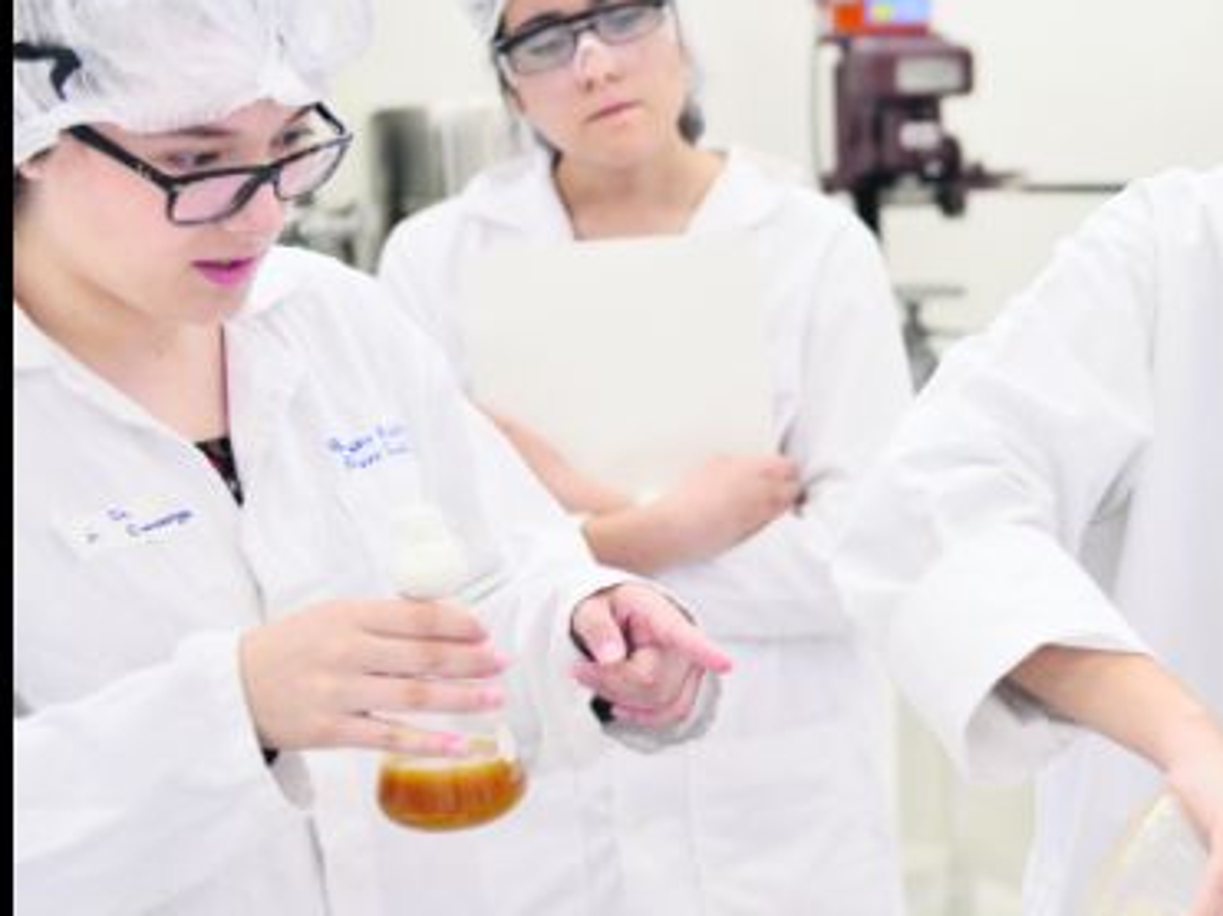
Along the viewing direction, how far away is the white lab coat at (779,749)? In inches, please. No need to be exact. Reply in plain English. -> The camera is separated from the white lab coat at (779,749) by 119 in.
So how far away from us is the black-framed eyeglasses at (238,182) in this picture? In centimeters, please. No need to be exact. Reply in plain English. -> From the lens, the black-framed eyeglasses at (238,182) is about 220 cm away.
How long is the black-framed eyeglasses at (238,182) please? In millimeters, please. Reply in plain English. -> Measured end to end, the black-framed eyeglasses at (238,182) is approximately 160 mm.
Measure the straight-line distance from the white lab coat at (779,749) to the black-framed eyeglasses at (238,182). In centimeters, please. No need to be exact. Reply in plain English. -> The actual distance between the white lab coat at (779,749) and the black-framed eyeglasses at (238,182) is close to 93 cm.
